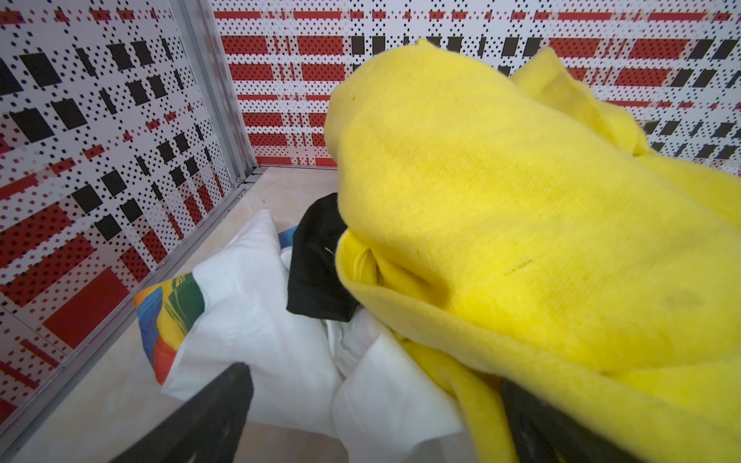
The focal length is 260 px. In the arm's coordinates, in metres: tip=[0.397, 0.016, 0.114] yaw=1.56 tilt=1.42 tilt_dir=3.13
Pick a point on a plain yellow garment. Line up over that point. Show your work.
Plain yellow garment: pixel (501, 200)
Where the gripper would land: (373, 444)
Error right in the picture ~ 0.051 m
Error up in the picture ~ 0.037 m
Picture right, in the arm's axes = (cos(yaw), sin(yaw)) = (cos(1.56), sin(1.56)) = (0.011, 1.000)
Picture up, in the arm's axes = (-sin(yaw), cos(yaw)) = (-1.000, 0.011)
Move = error right * picture right + error up * picture up = 0.051 * (0.011, 1.000) + 0.037 * (-1.000, 0.011) = (-0.036, 0.051) m
Goal = tip + move = (0.397, 0.016) + (-0.036, 0.051) = (0.361, 0.067) m
Distance to move = sqrt((-0.036)**2 + 0.051**2) = 0.062 m
Lined up before moving (within 0.02 m)? 0.062 >= 0.02, so no
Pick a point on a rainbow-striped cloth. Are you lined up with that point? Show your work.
Rainbow-striped cloth: pixel (168, 309)
Where the gripper would land: (373, 444)
Error right in the picture ~ -0.140 m
Error up in the picture ~ 0.071 m
Picture right, in the arm's axes = (cos(yaw), sin(yaw)) = (cos(1.56), sin(1.56)) = (0.011, 1.000)
Picture up, in the arm's axes = (-sin(yaw), cos(yaw)) = (-1.000, 0.011)
Move = error right * picture right + error up * picture up = -0.140 * (0.011, 1.000) + 0.071 * (-1.000, 0.011) = (-0.073, -0.139) m
Goal = tip + move = (0.397, 0.016) + (-0.073, -0.139) = (0.324, -0.123) m
Distance to move = sqrt((-0.073)**2 + (-0.139)**2) = 0.157 m
Lined up (within 0.02 m)? 0.157 >= 0.02, so no
